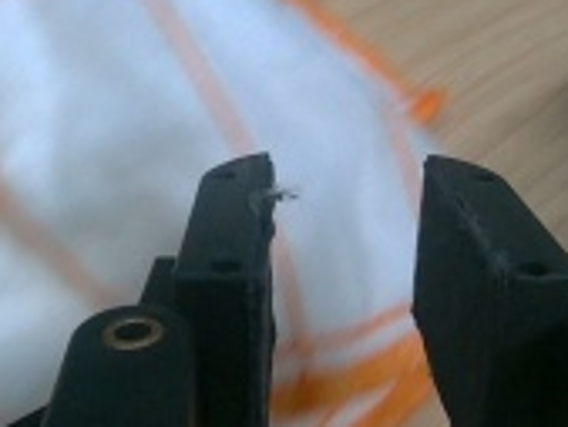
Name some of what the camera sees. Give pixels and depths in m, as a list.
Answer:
- cloth [21, 129]: 0.154 m

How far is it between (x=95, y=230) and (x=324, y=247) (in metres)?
0.048

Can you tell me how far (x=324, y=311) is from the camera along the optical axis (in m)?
0.153

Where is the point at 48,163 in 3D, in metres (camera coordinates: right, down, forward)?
(-0.050, -0.011, 0.153)

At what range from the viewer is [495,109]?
22.8 cm

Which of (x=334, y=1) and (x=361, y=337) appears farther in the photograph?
(x=334, y=1)

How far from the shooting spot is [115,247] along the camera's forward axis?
0.151 metres

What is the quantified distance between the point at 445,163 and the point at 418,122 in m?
0.117

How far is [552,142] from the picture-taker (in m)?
0.224

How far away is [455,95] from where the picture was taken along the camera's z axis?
0.753 ft

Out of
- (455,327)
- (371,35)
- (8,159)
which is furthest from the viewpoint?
(371,35)

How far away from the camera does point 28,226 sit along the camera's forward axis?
0.152 meters

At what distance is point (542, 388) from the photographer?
0.076 meters

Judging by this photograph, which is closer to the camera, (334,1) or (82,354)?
(82,354)

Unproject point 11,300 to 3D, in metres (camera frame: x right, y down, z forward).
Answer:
(-0.055, 0.018, 0.148)

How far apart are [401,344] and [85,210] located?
7.4 cm

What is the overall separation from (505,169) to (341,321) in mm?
87

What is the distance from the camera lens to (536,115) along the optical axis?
230 mm
